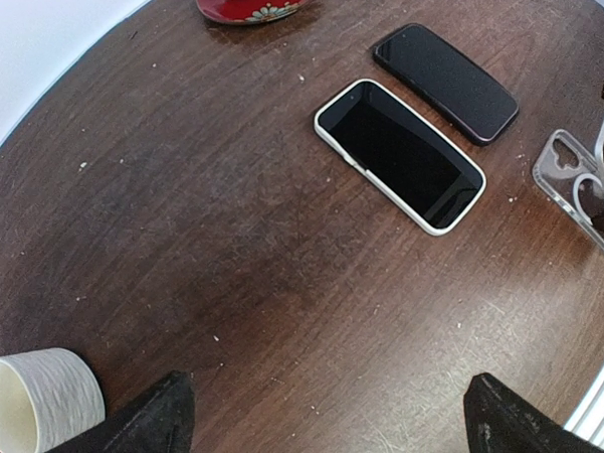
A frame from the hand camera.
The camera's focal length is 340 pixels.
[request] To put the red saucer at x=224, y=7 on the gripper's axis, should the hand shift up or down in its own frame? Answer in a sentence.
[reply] For pointing at the red saucer at x=224, y=7, the required vertical shift in the gripper frame is up.
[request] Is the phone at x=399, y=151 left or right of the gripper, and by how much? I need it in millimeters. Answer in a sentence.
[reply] The lateral offset of the phone at x=399, y=151 from the gripper fingertips is 59 mm to the right.
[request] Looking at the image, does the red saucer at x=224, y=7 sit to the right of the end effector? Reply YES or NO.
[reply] NO
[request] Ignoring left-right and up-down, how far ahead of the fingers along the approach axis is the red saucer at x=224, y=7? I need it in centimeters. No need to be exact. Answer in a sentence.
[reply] Ignoring sideways offset, the red saucer at x=224, y=7 is ahead of the fingertips along the gripper's axis by 34 cm.
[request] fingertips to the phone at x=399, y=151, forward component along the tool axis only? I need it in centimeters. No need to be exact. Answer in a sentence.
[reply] Moving straight along its axis, the tool tip reaches the level of the phone at x=399, y=151 after 22 cm.
